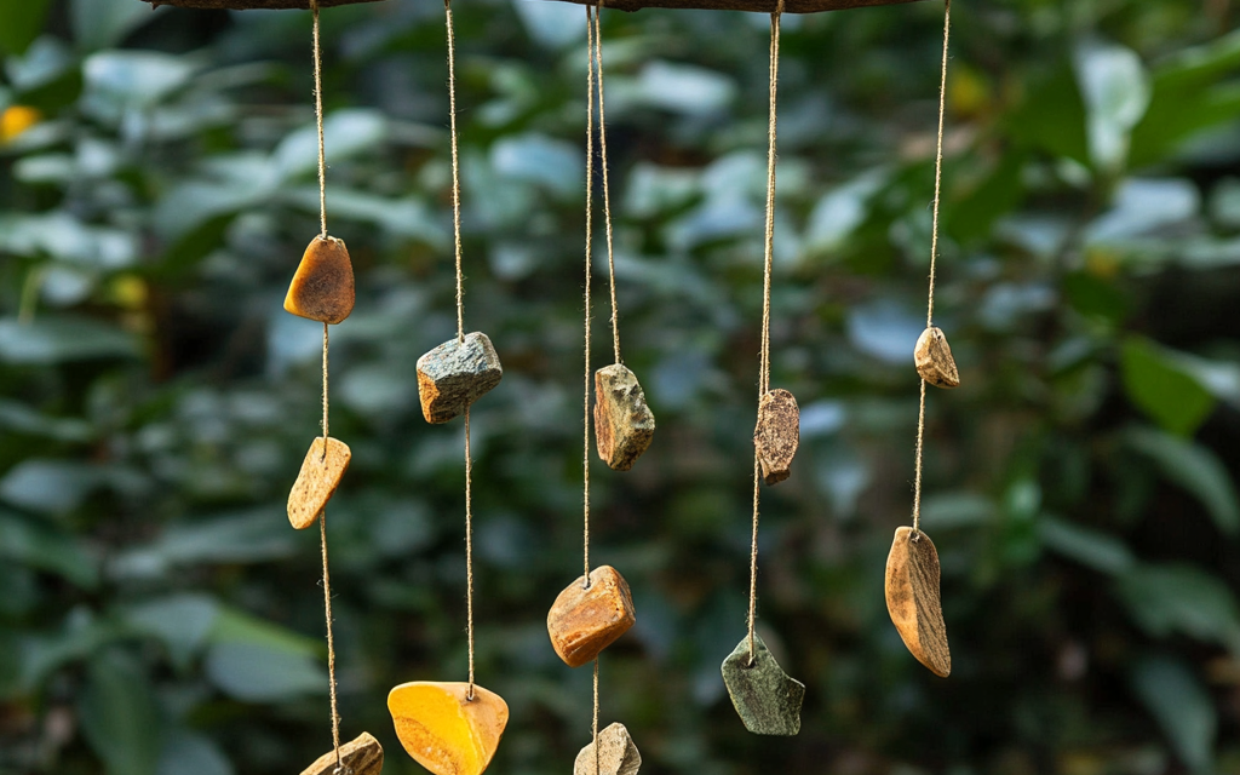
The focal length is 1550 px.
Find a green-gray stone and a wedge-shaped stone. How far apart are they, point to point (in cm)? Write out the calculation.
Green-gray stone: pixel (763, 690), depth ≈ 62.6 cm
Wedge-shaped stone: pixel (918, 600), depth ≈ 61.8 cm
Gap across the image ≈ 7.2 cm
Depth gap = 62.6 - 61.8 = 0.8 cm
Straight-line distance = sqrt(gap across the image^2 + depth gap^2) = sqrt(7.2^2 + 0.8^2) = 7.2 cm
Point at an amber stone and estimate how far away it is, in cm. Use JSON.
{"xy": [590, 616], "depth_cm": 62.1}
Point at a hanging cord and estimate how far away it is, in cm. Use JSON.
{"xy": [606, 188], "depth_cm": 61.5}
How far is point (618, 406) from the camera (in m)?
0.612
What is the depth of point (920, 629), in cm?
61.4
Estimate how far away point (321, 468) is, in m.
0.617
